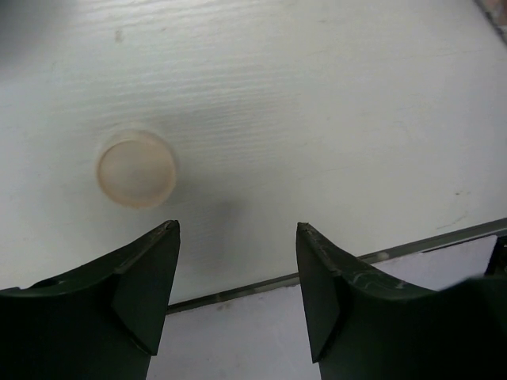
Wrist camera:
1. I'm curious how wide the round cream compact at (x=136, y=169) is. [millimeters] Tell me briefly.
47 mm or so.
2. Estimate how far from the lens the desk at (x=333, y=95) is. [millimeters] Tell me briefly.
About 216 mm.
